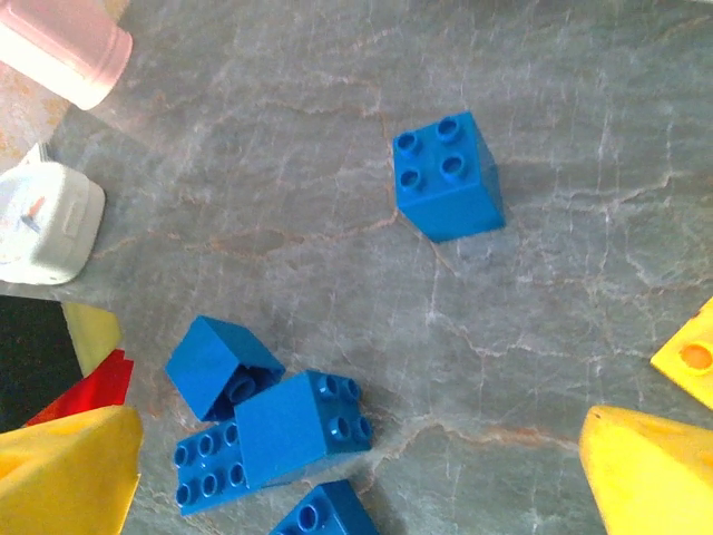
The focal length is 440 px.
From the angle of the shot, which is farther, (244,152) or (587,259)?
(244,152)

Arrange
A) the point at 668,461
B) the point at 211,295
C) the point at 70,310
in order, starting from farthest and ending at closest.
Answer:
the point at 211,295 > the point at 70,310 > the point at 668,461

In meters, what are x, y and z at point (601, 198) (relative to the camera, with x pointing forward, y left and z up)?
(0.162, -0.090, 0.024)

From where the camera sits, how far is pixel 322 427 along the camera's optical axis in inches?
6.07

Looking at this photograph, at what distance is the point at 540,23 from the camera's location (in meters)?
0.20

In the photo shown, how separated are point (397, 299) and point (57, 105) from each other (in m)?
0.53

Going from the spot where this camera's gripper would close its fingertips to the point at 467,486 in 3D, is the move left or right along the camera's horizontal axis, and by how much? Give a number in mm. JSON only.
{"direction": "right", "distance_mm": 37}

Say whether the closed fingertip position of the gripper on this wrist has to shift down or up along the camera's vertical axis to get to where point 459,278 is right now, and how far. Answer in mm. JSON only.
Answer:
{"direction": "up", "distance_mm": 29}

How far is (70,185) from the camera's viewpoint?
32.8cm

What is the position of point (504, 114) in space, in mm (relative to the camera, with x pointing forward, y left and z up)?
(194, -64, 67)

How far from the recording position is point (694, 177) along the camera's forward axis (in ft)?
0.49

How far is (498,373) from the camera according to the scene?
0.16 metres

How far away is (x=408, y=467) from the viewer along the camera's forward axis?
0.543 feet

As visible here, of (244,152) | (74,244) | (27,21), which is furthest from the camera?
(27,21)

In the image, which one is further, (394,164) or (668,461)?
(394,164)

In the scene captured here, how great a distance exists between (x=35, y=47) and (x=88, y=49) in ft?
0.13

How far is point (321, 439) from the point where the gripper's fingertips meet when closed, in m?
0.07

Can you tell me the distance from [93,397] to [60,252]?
134 millimetres

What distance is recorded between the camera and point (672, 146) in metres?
0.16

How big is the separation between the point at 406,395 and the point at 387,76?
16.8 cm

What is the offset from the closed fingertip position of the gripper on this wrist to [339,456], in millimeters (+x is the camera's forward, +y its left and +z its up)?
(68, 9, -37)

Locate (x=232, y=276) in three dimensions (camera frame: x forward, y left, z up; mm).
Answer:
(249, 74, -7)

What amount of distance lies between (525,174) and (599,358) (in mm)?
78

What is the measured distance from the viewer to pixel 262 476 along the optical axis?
0.16m

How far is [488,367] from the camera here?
0.534ft

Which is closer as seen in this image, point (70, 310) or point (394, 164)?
point (394, 164)

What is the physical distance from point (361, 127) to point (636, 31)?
129 millimetres
